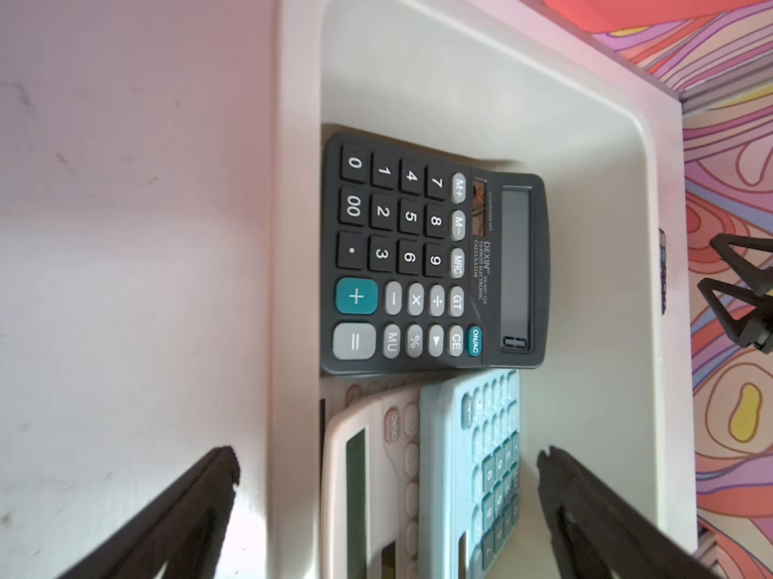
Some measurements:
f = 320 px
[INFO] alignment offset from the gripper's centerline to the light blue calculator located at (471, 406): right 1.9 inches and down 2.1 inches
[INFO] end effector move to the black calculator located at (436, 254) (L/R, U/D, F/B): right 1.2 inches, up 0.7 inches and forward 4.3 inches
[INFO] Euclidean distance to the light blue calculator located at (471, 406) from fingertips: 4.0 inches
